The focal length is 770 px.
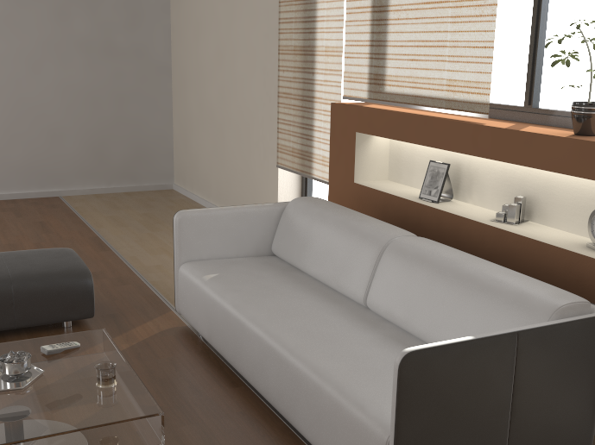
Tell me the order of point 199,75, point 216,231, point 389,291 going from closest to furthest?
point 389,291 < point 216,231 < point 199,75

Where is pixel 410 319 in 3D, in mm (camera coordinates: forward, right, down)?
(3212, 477, 410)

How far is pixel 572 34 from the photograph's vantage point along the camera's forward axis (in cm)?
357

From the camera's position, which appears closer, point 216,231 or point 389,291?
point 389,291

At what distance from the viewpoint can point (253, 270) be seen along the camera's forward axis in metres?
4.10

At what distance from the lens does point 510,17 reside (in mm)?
3935

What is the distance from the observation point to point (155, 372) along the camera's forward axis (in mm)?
3689

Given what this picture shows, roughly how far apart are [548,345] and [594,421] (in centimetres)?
43

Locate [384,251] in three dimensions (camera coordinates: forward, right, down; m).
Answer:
(3.52, 0.40, 0.13)

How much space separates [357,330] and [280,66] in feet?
10.00

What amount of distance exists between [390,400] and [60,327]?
2348mm

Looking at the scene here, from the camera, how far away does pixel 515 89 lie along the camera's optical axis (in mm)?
3944

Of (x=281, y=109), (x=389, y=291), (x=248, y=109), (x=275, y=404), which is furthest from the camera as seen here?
(x=248, y=109)

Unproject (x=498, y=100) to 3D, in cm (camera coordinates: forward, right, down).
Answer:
(406, 106, -65)

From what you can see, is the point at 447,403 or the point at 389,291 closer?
the point at 447,403

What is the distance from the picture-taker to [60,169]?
26.0 feet

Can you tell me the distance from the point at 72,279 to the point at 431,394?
7.99ft

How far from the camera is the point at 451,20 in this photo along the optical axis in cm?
394

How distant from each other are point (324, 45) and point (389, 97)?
2.84 feet

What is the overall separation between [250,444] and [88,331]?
914 mm

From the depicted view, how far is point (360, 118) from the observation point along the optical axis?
184 inches

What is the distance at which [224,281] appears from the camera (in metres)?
3.87
